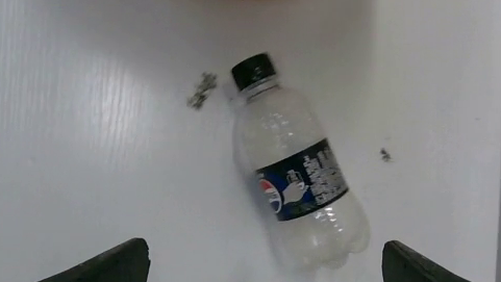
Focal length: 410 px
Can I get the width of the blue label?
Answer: Best guess: 5.8 centimetres.
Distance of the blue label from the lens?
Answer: Depth: 29.1 centimetres.
